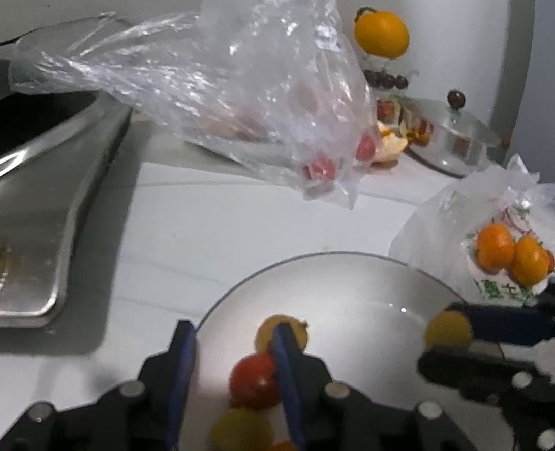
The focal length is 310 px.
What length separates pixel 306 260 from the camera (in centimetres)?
18.1

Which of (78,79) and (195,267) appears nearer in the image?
(195,267)

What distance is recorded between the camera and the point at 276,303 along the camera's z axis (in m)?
0.17

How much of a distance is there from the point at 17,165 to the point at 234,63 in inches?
7.39

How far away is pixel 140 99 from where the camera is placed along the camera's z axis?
263 mm

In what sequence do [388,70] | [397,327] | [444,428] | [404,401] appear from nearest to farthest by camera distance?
[444,428], [404,401], [397,327], [388,70]

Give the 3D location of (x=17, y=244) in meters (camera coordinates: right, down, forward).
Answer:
(-0.124, 0.006, 0.111)

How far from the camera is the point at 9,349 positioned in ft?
0.44

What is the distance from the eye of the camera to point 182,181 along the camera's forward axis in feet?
0.99

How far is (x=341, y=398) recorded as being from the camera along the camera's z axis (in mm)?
74

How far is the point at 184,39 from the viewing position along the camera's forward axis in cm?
29.3

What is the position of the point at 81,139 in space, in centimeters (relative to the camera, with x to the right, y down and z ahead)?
(-14.3, -6.8, 19.3)

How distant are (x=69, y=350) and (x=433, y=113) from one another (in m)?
0.48

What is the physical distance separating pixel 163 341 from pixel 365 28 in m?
0.53

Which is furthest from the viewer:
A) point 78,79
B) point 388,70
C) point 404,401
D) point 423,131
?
point 388,70

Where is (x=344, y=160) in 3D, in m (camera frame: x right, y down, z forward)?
(0.069, -0.066, 0.310)

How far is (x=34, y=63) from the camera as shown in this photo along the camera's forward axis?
0.21 meters

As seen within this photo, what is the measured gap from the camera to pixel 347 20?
0.51m

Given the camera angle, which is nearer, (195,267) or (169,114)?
(195,267)

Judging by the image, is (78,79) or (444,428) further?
(78,79)

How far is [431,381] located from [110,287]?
0.659 ft

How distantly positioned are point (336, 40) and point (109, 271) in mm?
311

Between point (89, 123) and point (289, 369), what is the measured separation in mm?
240
